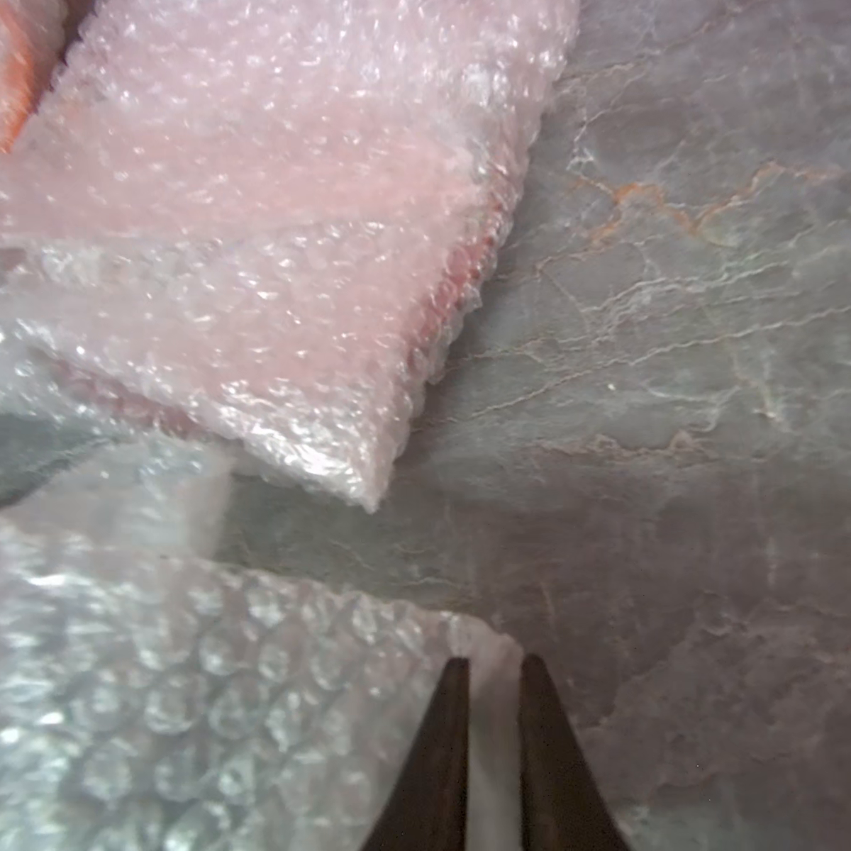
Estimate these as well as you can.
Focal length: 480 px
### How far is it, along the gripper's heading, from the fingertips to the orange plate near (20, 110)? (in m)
0.120

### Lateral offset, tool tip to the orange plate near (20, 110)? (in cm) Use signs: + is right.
-15.7

